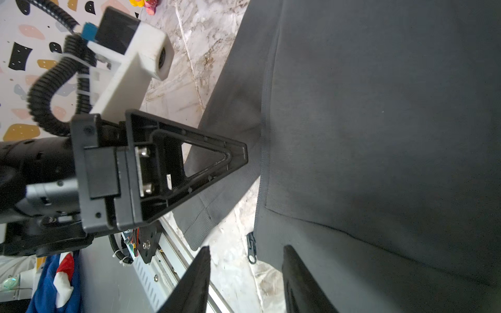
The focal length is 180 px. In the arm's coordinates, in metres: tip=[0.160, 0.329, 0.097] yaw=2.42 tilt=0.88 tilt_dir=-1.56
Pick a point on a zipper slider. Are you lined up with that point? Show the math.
Zipper slider: at (251, 241)
Where the gripper would land, going straight down: (296, 228)
Gap right in the picture ≈ -0.054 m
Gap up in the picture ≈ -0.022 m
Picture right, in the arm's axes = (cos(yaw), sin(yaw)) = (cos(2.42), sin(2.42)) = (-0.751, 0.661)
Picture up, in the arm's axes = (-sin(yaw), cos(yaw)) = (-0.661, -0.751)
Move = gap right × picture right + gap up × picture up = -0.054 × (-0.751, 0.661) + (-0.022) × (-0.661, -0.751) = (0.055, -0.019) m
Goal = tip + move = (0.160, 0.329) + (0.055, -0.019) = (0.215, 0.310) m
Length of the move = √(0.055² + (-0.019)²) = 0.058 m
Lined up (within 0.02 m)? 0.058 ≥ 0.02, so no
